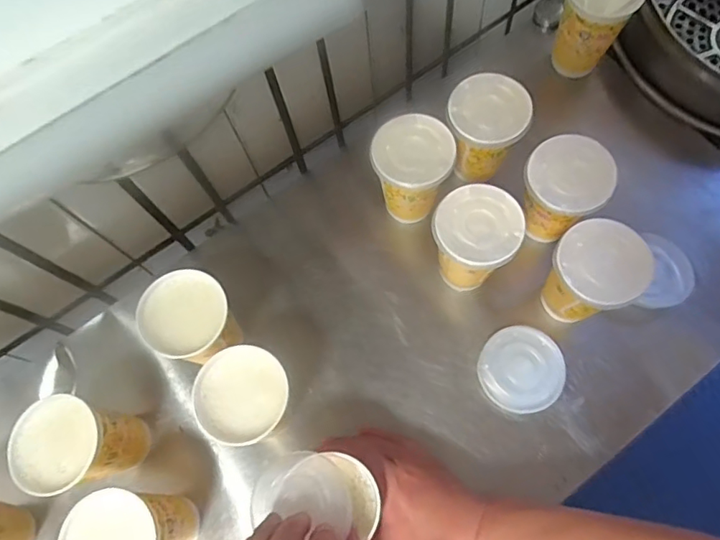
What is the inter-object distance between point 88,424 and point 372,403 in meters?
0.25

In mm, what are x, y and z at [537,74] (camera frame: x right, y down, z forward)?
(223, -246, 665)

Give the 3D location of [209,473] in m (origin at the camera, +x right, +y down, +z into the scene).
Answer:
(-0.145, 0.198, 0.520)

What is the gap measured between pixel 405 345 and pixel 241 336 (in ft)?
0.55

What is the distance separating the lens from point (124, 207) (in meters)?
0.58

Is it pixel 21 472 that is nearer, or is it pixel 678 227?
pixel 21 472

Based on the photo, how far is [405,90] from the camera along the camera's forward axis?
2.323ft

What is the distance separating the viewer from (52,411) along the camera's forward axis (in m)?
0.44

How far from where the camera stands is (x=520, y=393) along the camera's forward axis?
0.51m

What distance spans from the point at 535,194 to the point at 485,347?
0.515 ft

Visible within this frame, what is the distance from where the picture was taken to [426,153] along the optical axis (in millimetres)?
492

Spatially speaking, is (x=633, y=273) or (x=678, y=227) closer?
(x=633, y=273)

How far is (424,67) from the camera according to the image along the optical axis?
2.252ft

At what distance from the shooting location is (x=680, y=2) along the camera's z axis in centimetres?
69.2

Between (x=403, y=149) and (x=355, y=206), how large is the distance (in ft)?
0.78

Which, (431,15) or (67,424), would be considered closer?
(67,424)

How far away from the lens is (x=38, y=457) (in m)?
0.44

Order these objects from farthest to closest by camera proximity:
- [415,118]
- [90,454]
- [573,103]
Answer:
[573,103] > [415,118] > [90,454]

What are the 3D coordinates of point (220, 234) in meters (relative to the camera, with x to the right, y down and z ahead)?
(-0.176, -0.045, 0.680)

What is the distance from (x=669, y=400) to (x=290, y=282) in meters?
0.41

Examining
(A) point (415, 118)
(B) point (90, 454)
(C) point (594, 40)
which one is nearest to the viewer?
(B) point (90, 454)

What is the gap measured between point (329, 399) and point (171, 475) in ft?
0.56

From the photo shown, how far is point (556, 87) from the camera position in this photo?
64.9 cm
